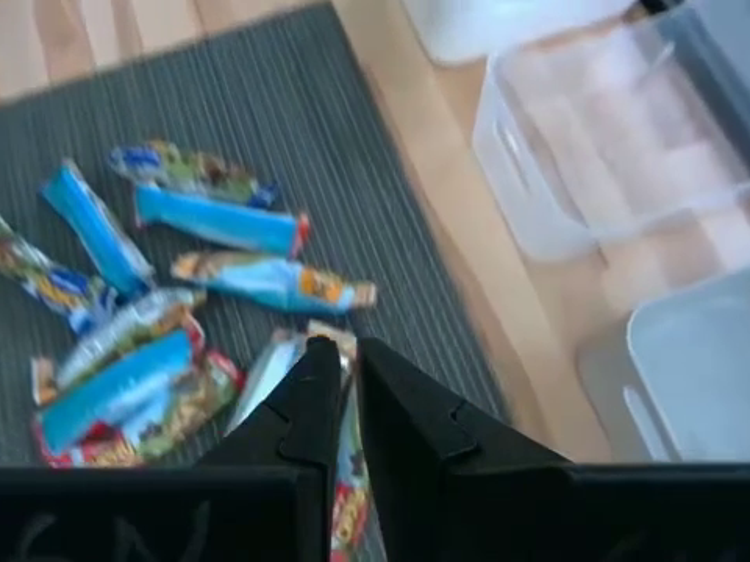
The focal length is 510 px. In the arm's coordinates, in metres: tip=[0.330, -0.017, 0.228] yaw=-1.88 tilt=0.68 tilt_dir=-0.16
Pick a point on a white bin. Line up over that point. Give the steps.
White bin: pixel (697, 373)
Where the gripper would land: (365, 416)
Gap right in the picture ≈ 0.215 m
Gap up in the picture ≈ 0.027 m
Picture right, in the arm's axes = (cos(yaw), sin(yaw)) = (cos(-1.88), sin(-1.88)) = (-0.304, -0.953)
Picture up, in the arm's axes = (-sin(yaw), cos(yaw)) = (0.953, -0.304)
Move = gap right × picture right + gap up × picture up = 0.215 × (-0.304, -0.953) + 0.027 × (0.953, -0.304) = (-0.040, -0.213) m
New position = tip + move = (0.330, -0.017) + (-0.040, -0.213) = (0.290, -0.230) m
Length of the move = √((-0.040)² + (-0.213)²) = 0.217 m
Lined up before moving (within 0.02 m)? 0.217 ≥ 0.02, so no
